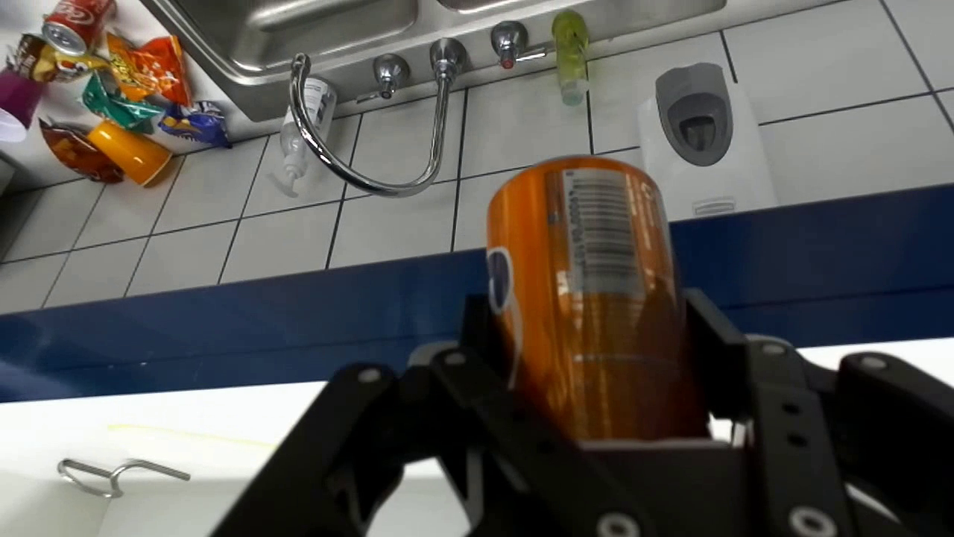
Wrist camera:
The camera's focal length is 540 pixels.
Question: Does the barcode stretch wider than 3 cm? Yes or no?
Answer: no

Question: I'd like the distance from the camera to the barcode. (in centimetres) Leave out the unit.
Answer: 14.4

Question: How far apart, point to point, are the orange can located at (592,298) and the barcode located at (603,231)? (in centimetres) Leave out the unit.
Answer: 2.0

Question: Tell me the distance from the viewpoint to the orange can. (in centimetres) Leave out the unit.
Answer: 13.6

